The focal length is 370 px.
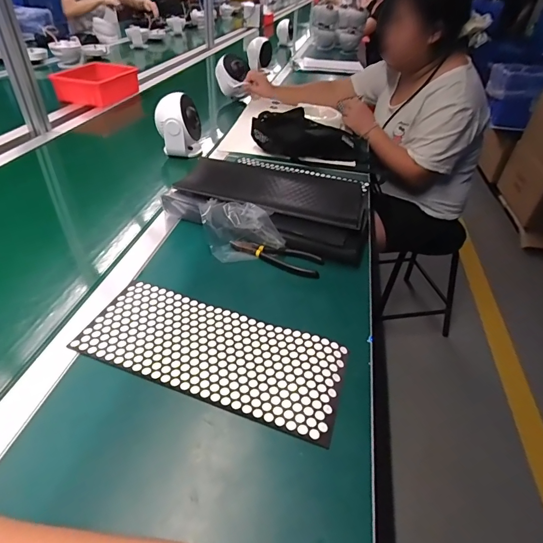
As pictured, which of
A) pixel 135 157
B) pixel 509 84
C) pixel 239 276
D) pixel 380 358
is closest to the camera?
pixel 239 276

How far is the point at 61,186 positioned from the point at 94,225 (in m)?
0.226

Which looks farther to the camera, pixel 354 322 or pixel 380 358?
pixel 380 358

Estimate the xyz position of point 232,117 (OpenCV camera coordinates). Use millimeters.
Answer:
(-139, -553, 1332)

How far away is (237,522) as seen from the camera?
1.062 ft

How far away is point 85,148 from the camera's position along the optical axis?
117.8 cm

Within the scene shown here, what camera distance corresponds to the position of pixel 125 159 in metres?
1.223

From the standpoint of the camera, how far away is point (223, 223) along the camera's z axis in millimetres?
625

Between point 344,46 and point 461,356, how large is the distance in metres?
1.884

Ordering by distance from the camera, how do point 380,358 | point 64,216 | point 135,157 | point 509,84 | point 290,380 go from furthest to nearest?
point 509,84 > point 380,358 > point 135,157 > point 64,216 > point 290,380

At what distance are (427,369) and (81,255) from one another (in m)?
1.382

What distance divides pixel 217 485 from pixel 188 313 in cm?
22.1

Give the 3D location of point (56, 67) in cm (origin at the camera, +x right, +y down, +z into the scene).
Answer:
(-90.5, -85.9, 156.4)

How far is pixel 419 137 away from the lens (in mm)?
1003

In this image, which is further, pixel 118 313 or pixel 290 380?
pixel 118 313

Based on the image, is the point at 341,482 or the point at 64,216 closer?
the point at 341,482

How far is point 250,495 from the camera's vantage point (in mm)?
339

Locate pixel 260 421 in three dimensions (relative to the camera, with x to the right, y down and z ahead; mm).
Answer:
(-12, 158, 390)

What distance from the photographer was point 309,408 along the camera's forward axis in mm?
402

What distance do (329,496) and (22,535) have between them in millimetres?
245

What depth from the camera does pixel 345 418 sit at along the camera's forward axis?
0.400m

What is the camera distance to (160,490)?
340mm

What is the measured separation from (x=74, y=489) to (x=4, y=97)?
1334mm
